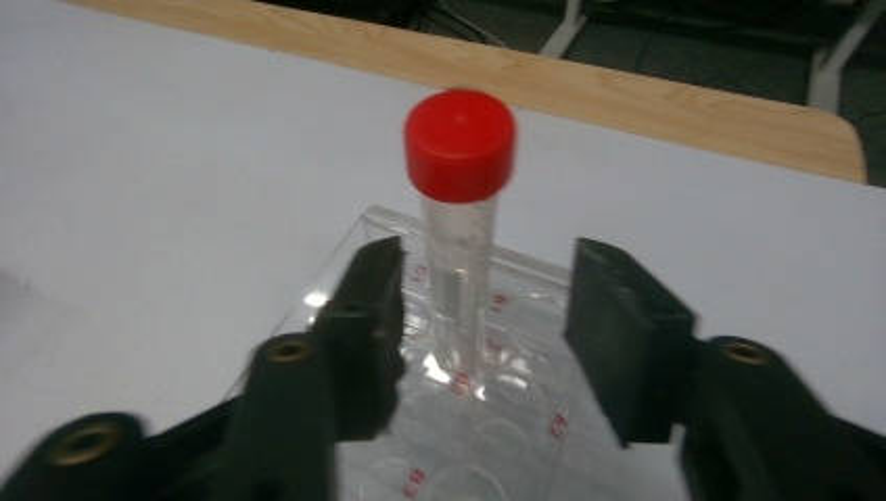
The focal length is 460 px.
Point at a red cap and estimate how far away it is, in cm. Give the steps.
Pixel: (460, 122)
Edges: (406, 146), (513, 146)
Span in the image = 513 - 406 = 107 px
Physical span ~ 1.9 cm
Distance = focal length * physical span / span in the image = 460 * 1.9 / 107 = 8.2 cm
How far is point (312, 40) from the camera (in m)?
0.39
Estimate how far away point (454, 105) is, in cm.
8.4
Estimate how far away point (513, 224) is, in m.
0.23
